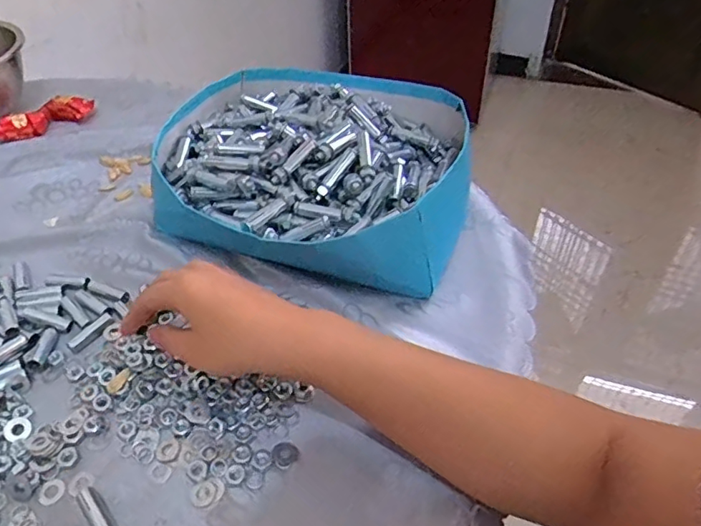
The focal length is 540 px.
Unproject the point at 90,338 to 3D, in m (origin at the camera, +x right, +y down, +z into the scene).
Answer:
(-0.212, 0.062, 0.431)

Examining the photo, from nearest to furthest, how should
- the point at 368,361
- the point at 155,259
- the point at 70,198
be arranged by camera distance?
the point at 368,361
the point at 155,259
the point at 70,198

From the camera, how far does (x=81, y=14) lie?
1000 millimetres

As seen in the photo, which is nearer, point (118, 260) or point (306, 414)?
point (306, 414)

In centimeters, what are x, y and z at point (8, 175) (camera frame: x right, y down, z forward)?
(-39.8, -10.2, 60.6)

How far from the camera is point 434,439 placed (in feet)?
1.097

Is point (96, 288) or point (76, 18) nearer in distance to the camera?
point (96, 288)

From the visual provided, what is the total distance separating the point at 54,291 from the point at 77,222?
0.112m

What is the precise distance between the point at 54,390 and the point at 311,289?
21.2 cm

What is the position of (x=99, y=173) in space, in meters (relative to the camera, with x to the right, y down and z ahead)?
(-0.290, -0.104, 0.607)

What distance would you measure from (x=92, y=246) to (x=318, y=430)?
295mm

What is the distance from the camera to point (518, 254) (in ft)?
1.669

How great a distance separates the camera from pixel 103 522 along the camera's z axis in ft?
1.066

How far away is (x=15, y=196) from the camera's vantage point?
0.581 m

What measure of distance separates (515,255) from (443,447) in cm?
23.1

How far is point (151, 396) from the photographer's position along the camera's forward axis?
1.282 ft

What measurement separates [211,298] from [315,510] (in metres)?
0.149

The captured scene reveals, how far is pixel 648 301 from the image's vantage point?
1.610m

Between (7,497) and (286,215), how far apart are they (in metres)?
0.270

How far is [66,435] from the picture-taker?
0.369 metres

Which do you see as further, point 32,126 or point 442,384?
point 32,126

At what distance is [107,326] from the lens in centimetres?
44.0

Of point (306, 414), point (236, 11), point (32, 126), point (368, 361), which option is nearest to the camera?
point (368, 361)
